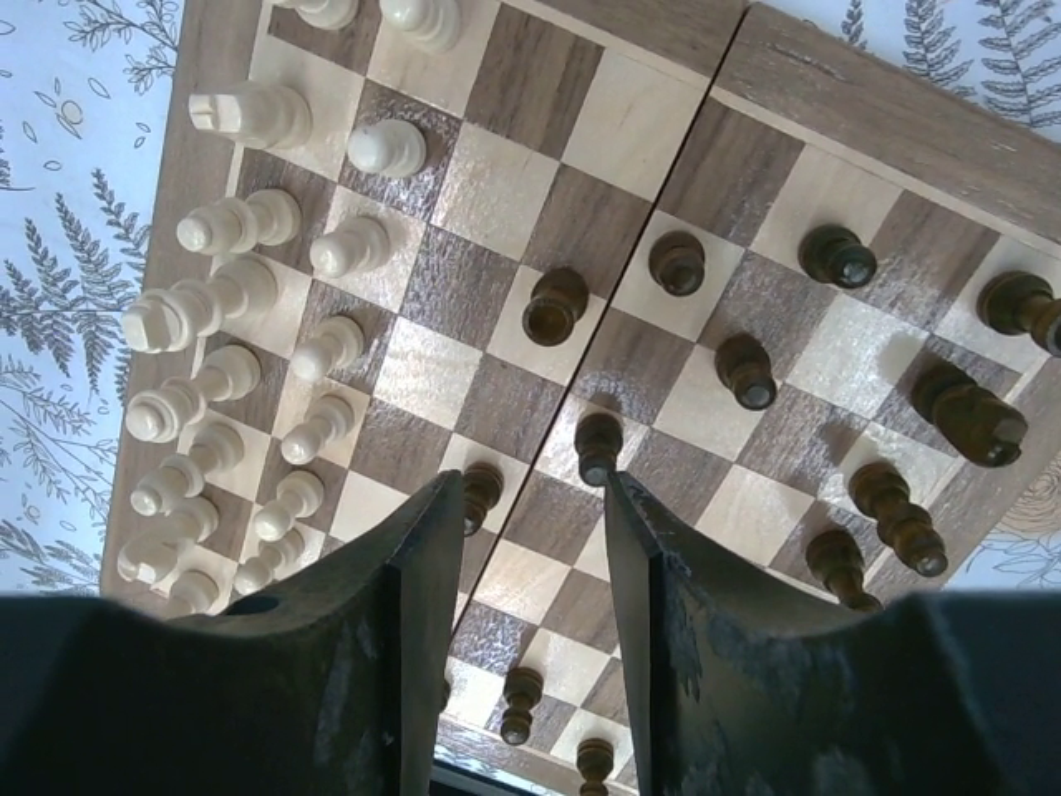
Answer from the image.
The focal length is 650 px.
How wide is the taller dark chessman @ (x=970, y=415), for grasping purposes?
1.5cm
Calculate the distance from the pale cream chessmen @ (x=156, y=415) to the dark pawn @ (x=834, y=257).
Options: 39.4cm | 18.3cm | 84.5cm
18.3cm
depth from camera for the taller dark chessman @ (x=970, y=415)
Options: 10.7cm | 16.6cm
16.6cm
